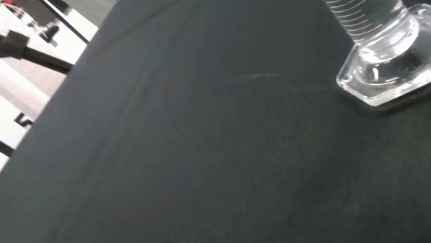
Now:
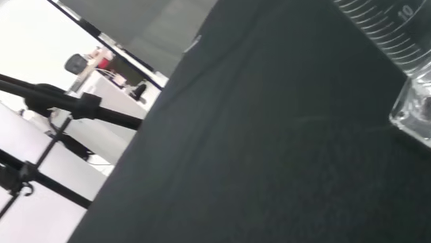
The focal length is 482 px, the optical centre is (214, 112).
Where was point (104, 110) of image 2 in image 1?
[31, 51]
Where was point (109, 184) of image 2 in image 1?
[37, 129]
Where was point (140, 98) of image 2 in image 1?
[51, 40]
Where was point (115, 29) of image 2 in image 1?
out of view
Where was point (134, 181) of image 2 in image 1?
[70, 124]
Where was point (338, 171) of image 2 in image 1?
[288, 121]
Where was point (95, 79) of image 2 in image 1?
[4, 14]
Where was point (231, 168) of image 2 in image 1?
[181, 116]
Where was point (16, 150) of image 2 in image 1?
out of view
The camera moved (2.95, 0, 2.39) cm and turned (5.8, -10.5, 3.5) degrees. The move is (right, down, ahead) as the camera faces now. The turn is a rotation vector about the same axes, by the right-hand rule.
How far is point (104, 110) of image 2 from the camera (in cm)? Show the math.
Match in image 1: (31, 51)
Lens distortion: small
Corrected for the turn = (31, 51) rotated by (-5.8, 10.5, -3.5) degrees = (126, 110)
Shift in x = 126 − 104 = 22 px
Pixels from centre = 126 − 214 = -88 px
Depth = (focal length × move right − pixels from centre × move ahead) / shift = (482 × 2.95 − (-88) × 2.39) / 22 = (1421.9 − (-210.32)) / 22 = 1632.22 / 22 = 74.2 cm
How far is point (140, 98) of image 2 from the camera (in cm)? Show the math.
Match in image 1: (51, 40)
Lens distortion: small
Corrected for the turn = (51, 40) rotated by (-5.8, 10.5, -3.5) degrees = (143, 98)
Shift in x = 143 − 140 = 3 px, too small to triangulate
Estimated depth ≈ 346.0 cm
